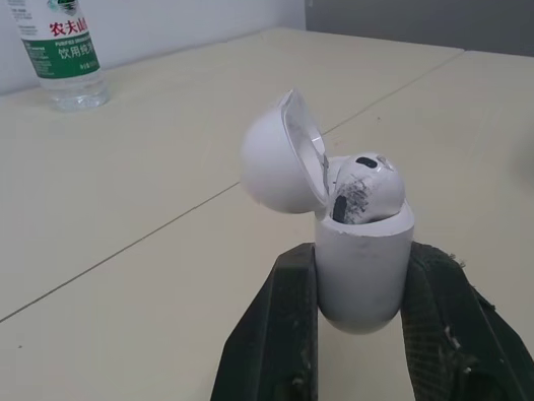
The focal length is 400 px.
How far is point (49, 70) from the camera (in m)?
0.417
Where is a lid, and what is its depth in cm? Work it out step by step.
Pixel: (282, 148)
Endpoints: (281, 99), (285, 212)
Size in pixels = √((285 − 281)² + (212 − 99)²) = 113 px
Actual size ≈ 2.1 cm
Distance from the camera = focal length × actual size ÷ size in pixels = 400 × 2.1 ÷ 113 = 7.4 cm
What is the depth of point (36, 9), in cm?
38.4
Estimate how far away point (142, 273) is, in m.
0.226
